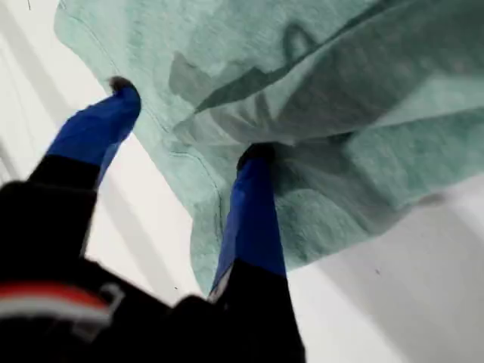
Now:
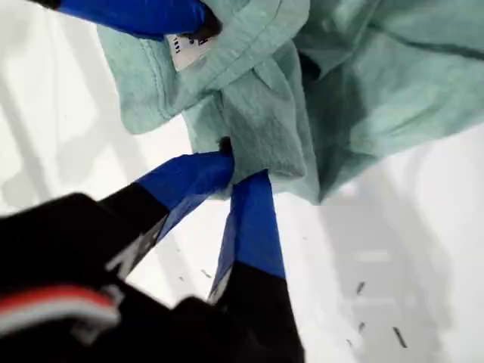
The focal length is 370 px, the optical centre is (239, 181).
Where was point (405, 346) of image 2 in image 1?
out of view
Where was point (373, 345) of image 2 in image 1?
out of view
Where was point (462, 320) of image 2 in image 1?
out of view
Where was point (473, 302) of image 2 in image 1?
out of view
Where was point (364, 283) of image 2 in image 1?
out of view
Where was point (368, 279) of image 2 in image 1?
out of view
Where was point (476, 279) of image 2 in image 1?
out of view
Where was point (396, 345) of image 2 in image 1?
out of view
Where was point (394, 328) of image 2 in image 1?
out of view
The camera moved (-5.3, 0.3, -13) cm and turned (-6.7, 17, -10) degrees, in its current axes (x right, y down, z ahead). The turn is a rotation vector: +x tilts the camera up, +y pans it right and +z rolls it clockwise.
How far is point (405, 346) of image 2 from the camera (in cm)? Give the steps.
Same point in image 1: out of view, so can't triangulate
Estimated depth: about 28.5 cm
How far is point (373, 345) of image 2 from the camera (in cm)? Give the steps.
Same point in image 1: out of view, so can't triangulate
Estimated depth: about 29.9 cm
